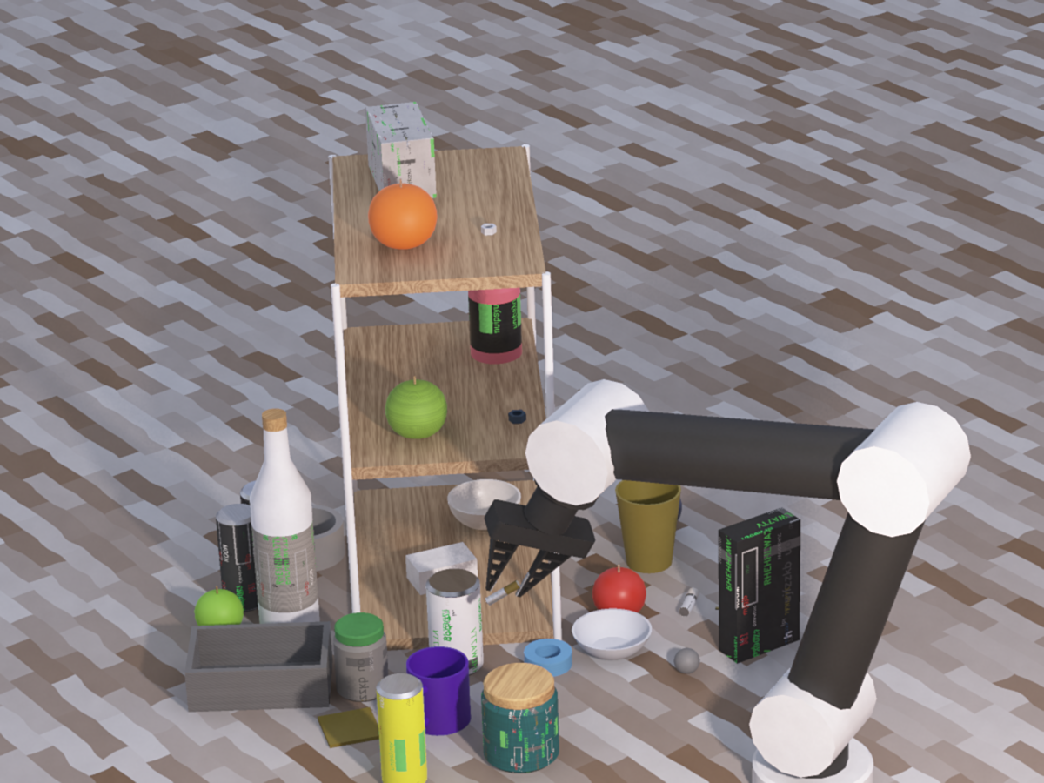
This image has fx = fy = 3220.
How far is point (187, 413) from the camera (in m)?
4.604
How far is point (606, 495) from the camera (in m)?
4.350
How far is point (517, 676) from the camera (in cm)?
375.6
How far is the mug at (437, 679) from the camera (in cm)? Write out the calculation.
True size ~ 10.9 cm
Opposite edges: (436, 646), (440, 735)
Size in the image = sqrt((440 - 436)**2 + (735 - 646)**2) = 89 px
Depth = focal length * true size / size in the image = 3220 * 10.9 / 89 = 394.4 cm
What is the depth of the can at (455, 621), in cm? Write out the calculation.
True size ~ 6.5 cm
Opposite edges: (428, 623), (481, 621)
Size in the image = sqrt((481 - 428)**2 + (623 - 621)**2) = 53 px
Depth = focal length * true size / size in the image = 3220 * 6.5 / 53 = 394.9 cm
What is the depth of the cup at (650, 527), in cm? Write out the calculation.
True size ~ 7.1 cm
Opposite edges: (620, 525), (675, 530)
Size in the image = sqrt((675 - 620)**2 + (530 - 525)**2) = 55 px
Depth = focal length * true size / size in the image = 3220 * 7.1 / 55 = 415.7 cm
